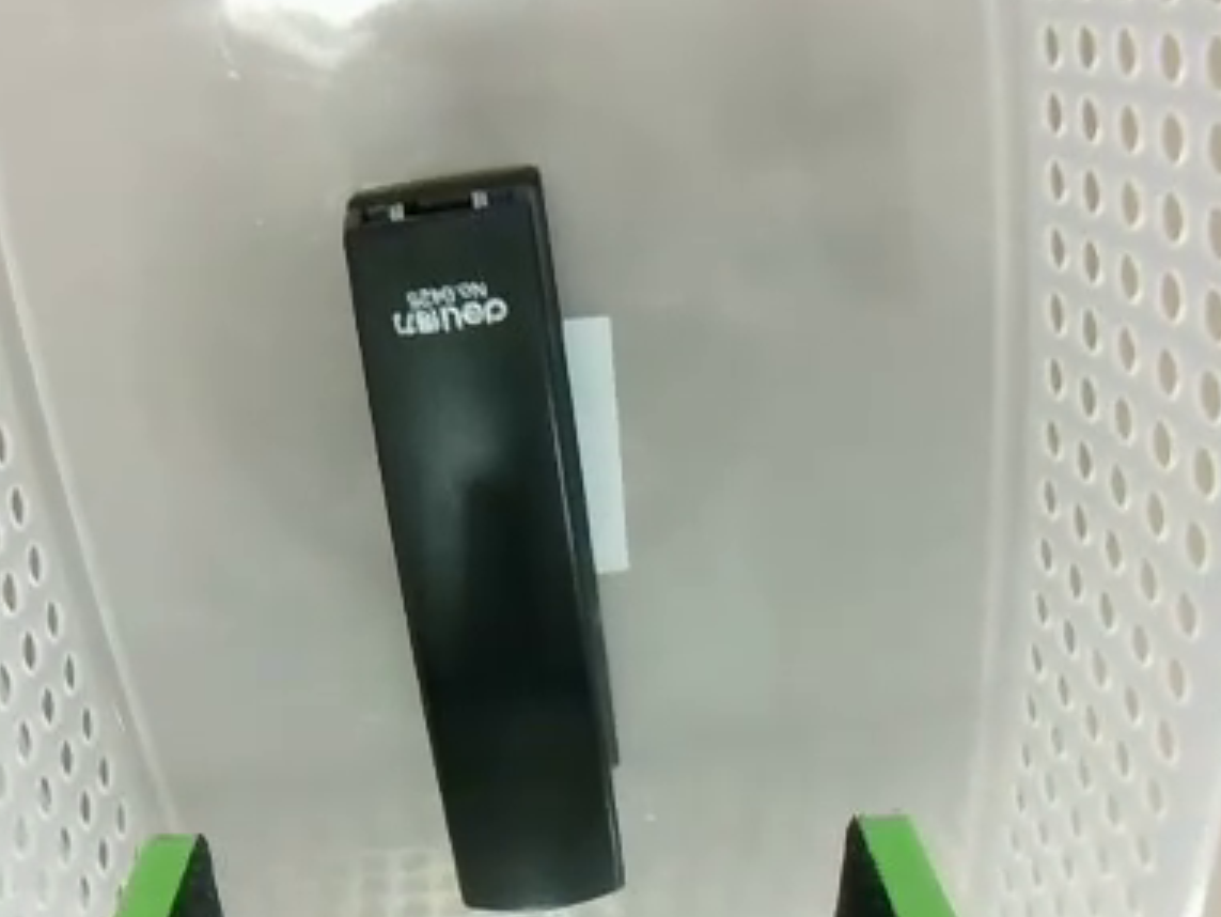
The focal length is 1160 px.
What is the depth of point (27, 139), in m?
0.184
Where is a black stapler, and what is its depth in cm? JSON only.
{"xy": [485, 533], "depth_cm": 17.1}
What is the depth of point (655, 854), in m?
0.247
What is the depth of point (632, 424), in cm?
20.9
